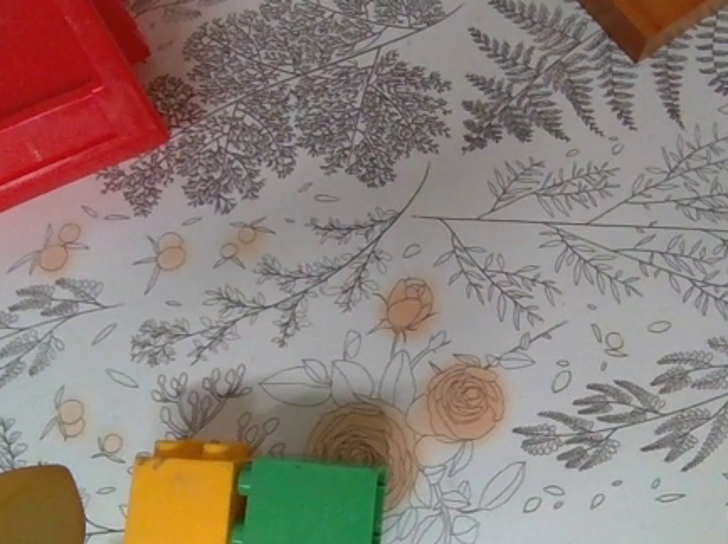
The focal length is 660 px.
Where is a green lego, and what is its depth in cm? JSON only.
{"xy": [315, 514], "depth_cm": 19.3}
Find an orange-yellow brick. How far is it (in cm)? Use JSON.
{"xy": [184, 511], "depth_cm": 19.6}
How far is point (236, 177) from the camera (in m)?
0.26
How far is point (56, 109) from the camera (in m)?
0.22
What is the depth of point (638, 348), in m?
0.23
